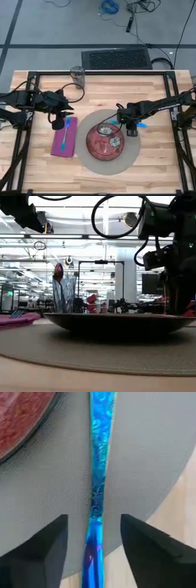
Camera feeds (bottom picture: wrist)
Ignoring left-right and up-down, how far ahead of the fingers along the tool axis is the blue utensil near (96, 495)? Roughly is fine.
About 0.03 meters.
